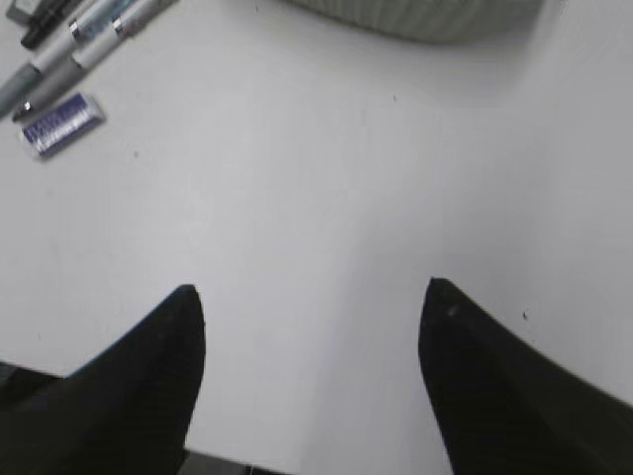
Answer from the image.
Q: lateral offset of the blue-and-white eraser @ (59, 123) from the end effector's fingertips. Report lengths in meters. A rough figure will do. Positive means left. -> 0.15
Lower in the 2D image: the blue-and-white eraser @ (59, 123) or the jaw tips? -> the jaw tips
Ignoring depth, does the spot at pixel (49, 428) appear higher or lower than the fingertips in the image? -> lower
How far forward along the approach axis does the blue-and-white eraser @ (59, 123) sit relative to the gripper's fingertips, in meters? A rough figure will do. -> 0.19
